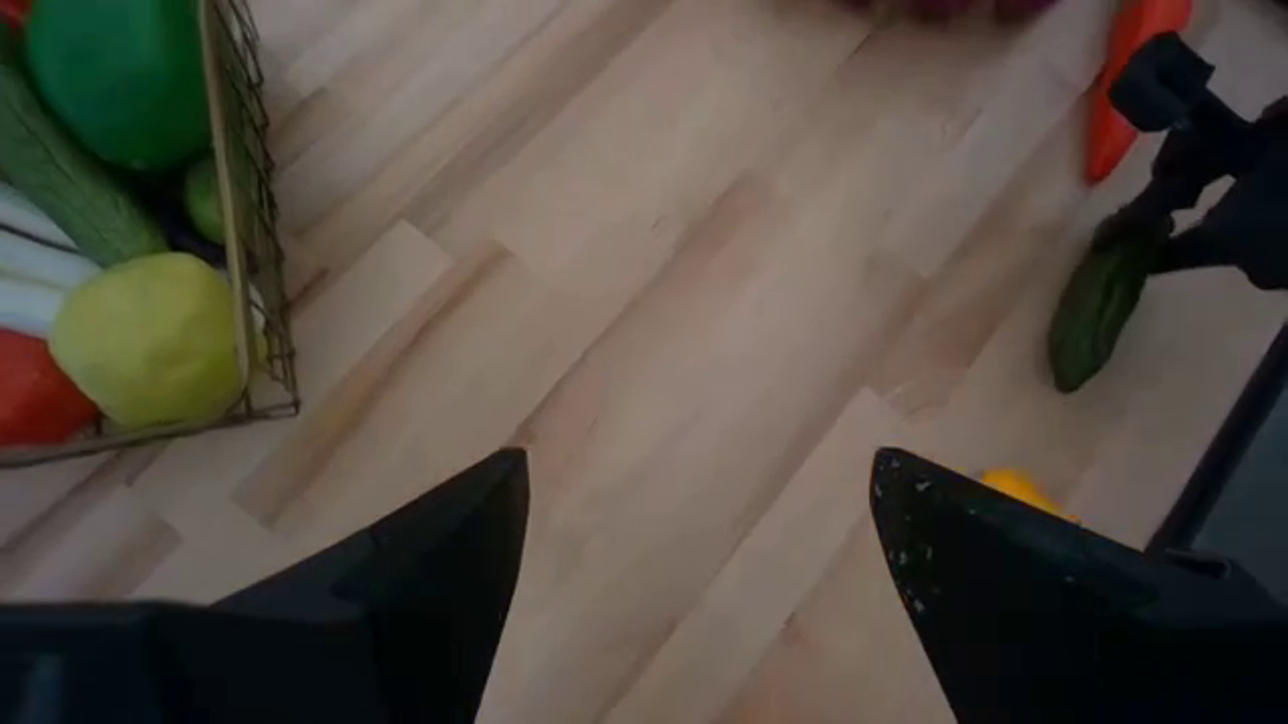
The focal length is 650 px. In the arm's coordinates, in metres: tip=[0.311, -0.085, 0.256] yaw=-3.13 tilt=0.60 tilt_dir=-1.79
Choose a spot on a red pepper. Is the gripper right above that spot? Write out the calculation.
Red pepper: pixel (47, 411)
Going straight down, the gripper lands at: (595, 509)
Error right in the image ≈ -0.264 m
Error up in the image ≈ 0.043 m
Image right, in the arm's axes = (cos(yaw), sin(yaw)) = (cos(-3.13), sin(-3.13)) = (-1.000, -0.012)
Image up, in the arm's axes = (-sin(yaw), cos(yaw)) = (0.012, -1.000)
Move = error right * image right + error up * image up = -0.264 * (-1.000, -0.012) + 0.043 * (0.012, -1.000) = (0.265, -0.040) m
Goal = tip + move = (0.311, -0.085) + (0.265, -0.040) = (0.576, -0.125) m
Distance to move = sqrt(0.265^2 + (-0.040)^2) = 0.268 m
Lined up (within 0.02 m)? 0.268 >= 0.02, so no
